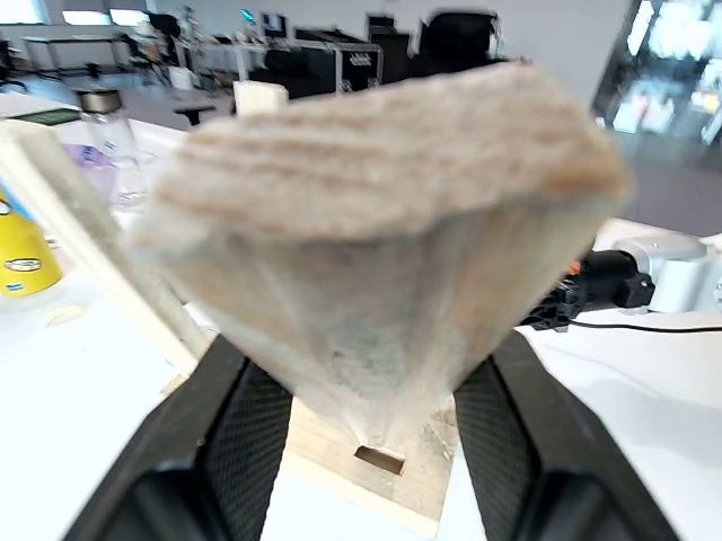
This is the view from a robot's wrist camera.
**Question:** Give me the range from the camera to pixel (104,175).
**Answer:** 0.557 m.

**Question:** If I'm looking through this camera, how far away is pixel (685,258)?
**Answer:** 0.279 m.

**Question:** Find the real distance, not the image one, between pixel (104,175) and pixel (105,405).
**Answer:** 0.436 m.

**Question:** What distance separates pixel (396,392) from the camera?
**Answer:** 0.073 m.

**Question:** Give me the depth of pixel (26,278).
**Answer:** 0.412 m.

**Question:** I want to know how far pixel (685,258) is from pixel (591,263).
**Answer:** 0.075 m.

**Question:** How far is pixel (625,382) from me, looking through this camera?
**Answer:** 0.350 m.

